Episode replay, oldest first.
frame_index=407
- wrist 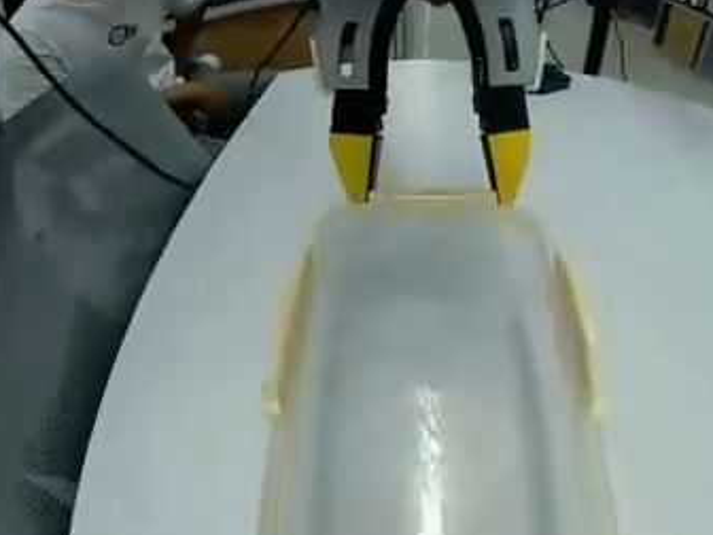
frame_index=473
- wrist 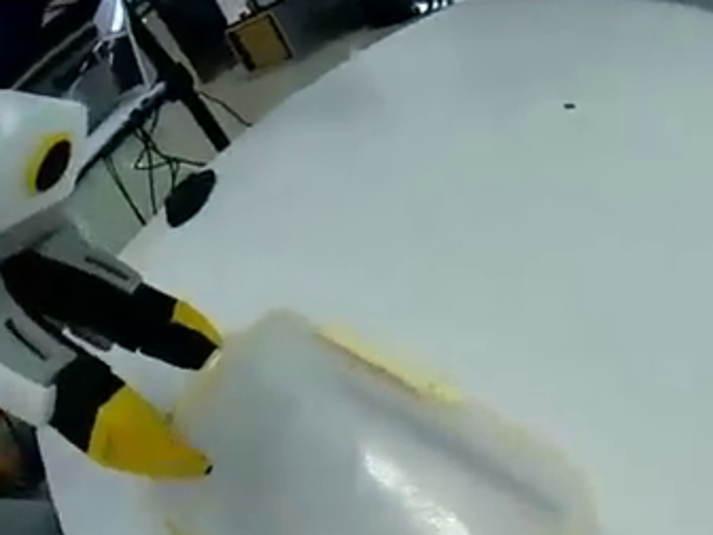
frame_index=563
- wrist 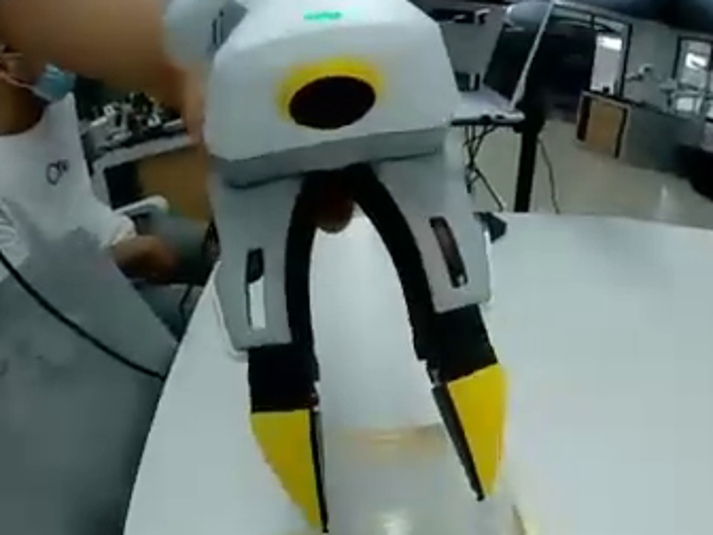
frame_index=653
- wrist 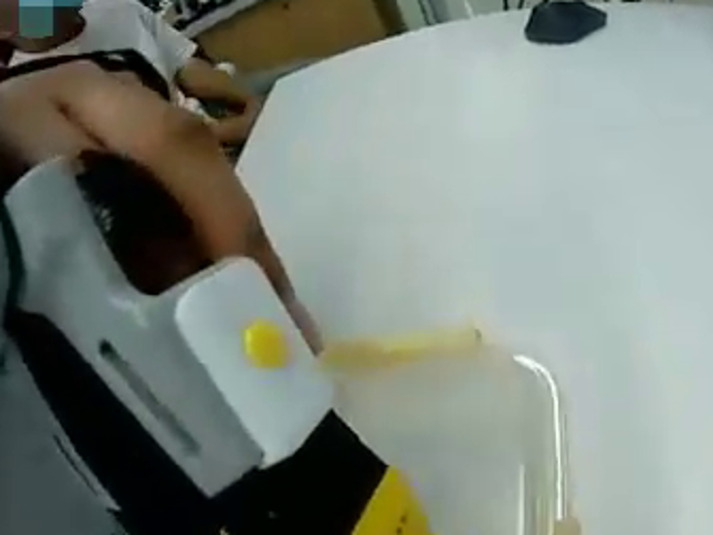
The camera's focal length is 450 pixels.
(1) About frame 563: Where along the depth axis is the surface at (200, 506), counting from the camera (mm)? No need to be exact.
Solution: 265 mm.
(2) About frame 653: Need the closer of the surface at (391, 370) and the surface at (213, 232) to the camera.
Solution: The surface at (213, 232).
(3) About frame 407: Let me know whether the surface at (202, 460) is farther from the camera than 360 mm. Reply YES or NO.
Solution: NO.
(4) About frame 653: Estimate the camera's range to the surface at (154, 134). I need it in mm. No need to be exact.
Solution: 86 mm.
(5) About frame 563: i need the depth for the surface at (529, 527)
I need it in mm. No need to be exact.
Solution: 229 mm.
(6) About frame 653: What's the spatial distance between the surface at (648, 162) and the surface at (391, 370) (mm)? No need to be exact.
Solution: 217 mm.
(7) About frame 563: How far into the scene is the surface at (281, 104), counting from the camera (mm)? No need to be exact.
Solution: 120 mm.
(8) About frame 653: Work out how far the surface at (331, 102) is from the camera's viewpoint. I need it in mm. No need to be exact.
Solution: 456 mm.
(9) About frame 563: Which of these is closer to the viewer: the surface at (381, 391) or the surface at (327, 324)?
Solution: The surface at (381, 391).
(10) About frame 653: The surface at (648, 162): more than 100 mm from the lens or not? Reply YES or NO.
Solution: YES.
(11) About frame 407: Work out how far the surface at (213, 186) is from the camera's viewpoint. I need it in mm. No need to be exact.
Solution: 401 mm.
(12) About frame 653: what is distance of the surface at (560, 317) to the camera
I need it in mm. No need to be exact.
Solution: 206 mm.
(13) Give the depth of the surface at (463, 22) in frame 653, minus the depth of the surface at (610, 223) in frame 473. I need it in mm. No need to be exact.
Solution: 233 mm.
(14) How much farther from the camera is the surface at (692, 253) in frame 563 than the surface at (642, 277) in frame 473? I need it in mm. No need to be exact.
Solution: 365 mm.
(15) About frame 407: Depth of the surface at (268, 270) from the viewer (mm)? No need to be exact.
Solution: 303 mm.
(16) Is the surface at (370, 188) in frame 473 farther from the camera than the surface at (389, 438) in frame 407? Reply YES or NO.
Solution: YES.
